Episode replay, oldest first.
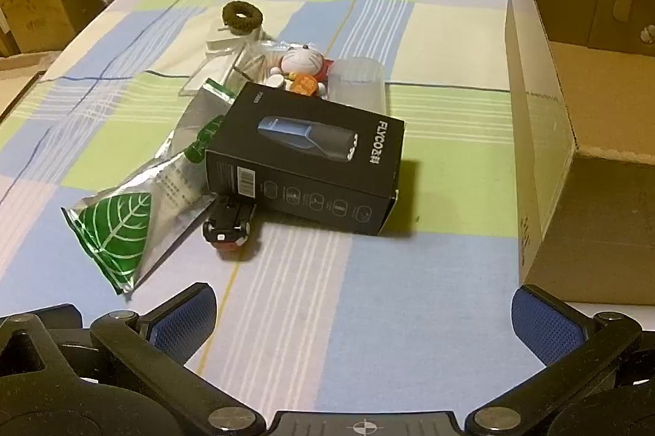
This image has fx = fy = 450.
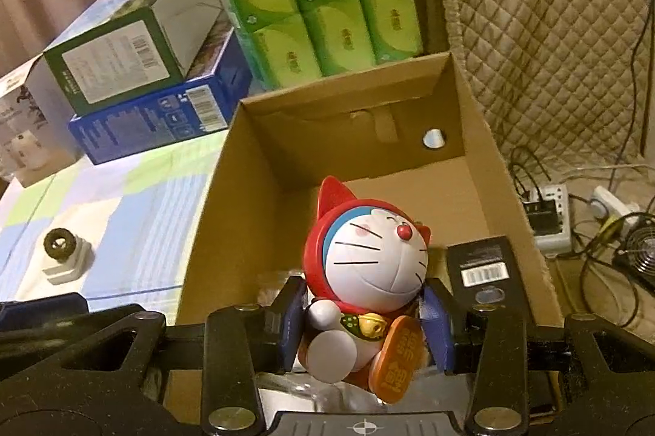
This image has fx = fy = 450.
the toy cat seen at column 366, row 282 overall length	5.8 centimetres
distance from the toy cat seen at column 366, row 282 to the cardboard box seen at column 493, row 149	19.7 centimetres
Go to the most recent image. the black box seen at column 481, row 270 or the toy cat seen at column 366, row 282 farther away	the black box
